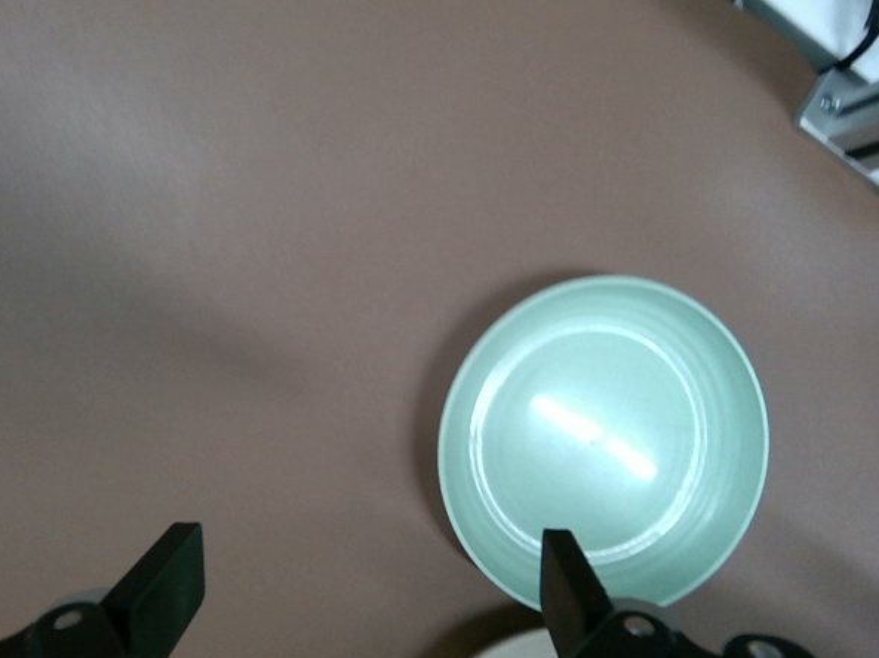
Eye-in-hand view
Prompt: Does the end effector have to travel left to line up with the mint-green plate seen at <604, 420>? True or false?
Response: false

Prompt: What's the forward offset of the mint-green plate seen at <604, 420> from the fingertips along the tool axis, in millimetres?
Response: 182 millimetres

